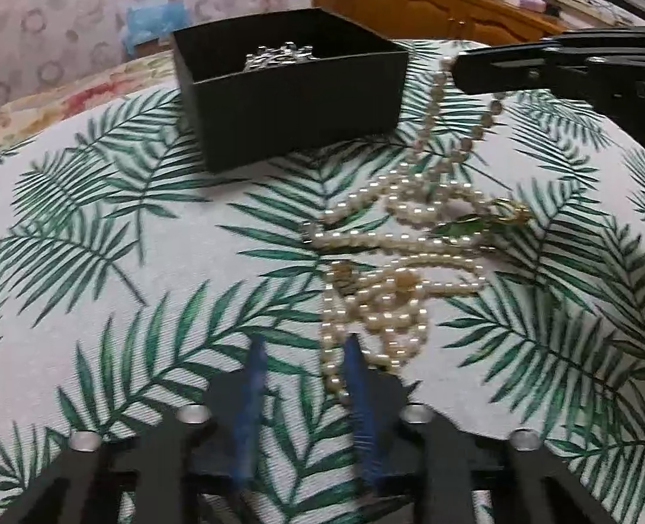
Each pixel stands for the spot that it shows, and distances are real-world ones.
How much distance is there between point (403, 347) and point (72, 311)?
14.5 centimetres

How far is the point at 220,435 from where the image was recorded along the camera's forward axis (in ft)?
0.25

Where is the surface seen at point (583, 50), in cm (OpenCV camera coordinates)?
(9.8, -7.7, 9.1)

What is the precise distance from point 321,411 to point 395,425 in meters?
0.04

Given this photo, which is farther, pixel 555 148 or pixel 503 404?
pixel 555 148

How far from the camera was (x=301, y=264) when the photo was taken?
158 mm

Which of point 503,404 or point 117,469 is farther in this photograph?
point 503,404

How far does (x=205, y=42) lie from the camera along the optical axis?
0.23 m

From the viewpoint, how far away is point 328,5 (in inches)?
71.07

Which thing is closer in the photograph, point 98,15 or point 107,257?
point 107,257

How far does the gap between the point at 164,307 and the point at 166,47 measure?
1.86m

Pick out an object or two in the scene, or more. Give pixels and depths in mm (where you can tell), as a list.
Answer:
- strand [432, 109]
- green pendant [466, 225]: 175 mm
- wooden sideboard [424, 0]: 1269 mm

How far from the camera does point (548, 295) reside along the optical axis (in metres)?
0.15

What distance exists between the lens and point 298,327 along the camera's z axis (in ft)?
0.46

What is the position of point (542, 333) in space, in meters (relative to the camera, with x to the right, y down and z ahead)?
(0.098, 0.032, 0.139)

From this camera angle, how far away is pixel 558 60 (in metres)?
0.10

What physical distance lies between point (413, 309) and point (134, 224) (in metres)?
0.14

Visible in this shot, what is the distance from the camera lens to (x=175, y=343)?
0.13m
